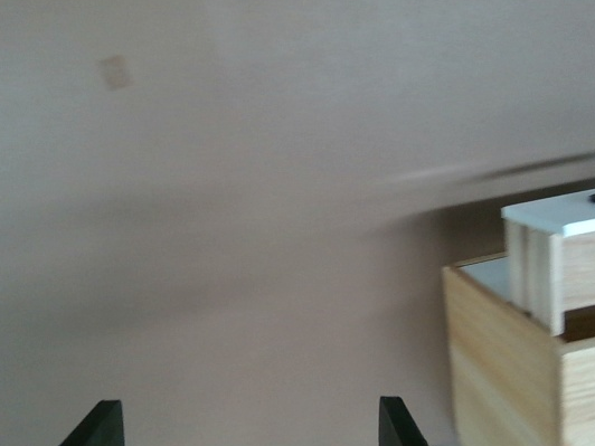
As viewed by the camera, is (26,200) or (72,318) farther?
(72,318)

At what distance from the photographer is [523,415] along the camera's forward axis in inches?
15.26

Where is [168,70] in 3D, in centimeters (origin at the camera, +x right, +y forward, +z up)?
(-12.8, 43.0, 15.0)

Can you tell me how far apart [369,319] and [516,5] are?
0.369 m

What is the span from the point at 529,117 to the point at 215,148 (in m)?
0.342

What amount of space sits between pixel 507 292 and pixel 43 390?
527 millimetres

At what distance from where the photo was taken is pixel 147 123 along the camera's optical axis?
1.438 ft

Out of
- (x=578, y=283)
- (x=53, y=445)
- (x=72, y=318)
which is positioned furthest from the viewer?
(x=53, y=445)

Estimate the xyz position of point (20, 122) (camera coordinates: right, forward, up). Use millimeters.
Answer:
(-276, 423, 101)

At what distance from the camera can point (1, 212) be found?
1.444 feet

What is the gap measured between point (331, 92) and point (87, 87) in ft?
0.800

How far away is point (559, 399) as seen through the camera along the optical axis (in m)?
0.332

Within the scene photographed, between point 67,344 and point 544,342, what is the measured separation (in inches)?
18.95

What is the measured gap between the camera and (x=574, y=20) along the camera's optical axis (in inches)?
18.42

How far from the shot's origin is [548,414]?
35.0 centimetres

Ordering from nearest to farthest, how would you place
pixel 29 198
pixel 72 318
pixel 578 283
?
pixel 578 283, pixel 29 198, pixel 72 318

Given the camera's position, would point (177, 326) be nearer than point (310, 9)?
No

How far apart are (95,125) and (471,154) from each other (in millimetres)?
400

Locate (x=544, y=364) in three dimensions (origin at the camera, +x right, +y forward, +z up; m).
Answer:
(0.196, 0.344, -0.113)

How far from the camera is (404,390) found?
54.9 centimetres

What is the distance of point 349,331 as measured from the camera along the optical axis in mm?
520

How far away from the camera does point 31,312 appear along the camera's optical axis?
467 mm

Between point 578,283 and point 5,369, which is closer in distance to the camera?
point 578,283
